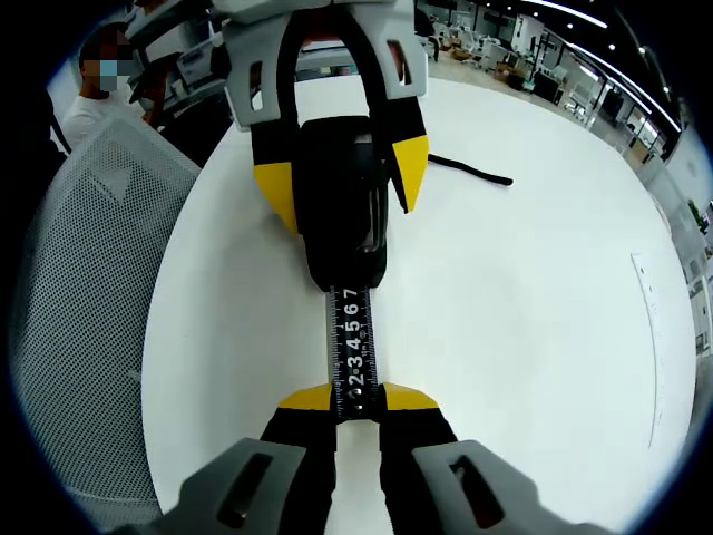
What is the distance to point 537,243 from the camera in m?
0.165

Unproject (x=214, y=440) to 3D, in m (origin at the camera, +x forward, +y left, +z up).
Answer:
(0.106, 0.097, -0.110)

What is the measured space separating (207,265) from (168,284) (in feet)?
0.155

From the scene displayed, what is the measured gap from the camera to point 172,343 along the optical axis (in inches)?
5.30

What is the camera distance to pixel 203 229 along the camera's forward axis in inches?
7.11

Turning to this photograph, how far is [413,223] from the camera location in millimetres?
173

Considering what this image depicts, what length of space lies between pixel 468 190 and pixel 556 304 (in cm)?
12.8

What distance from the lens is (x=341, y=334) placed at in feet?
0.408

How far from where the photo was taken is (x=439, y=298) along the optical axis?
0.147 metres

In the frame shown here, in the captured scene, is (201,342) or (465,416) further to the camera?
(201,342)

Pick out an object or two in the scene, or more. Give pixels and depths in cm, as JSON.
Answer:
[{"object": "blade", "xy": [351, 351], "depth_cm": 12.1}]

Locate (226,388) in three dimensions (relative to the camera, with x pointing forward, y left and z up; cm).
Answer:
(12.3, 8.7, -7.3)

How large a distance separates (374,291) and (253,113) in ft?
0.415

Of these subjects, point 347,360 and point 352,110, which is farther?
point 352,110

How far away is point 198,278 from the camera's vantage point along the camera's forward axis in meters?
0.159

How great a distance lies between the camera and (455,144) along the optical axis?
0.223 meters

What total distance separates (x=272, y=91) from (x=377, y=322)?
14.3cm

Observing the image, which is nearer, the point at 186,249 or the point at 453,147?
the point at 186,249
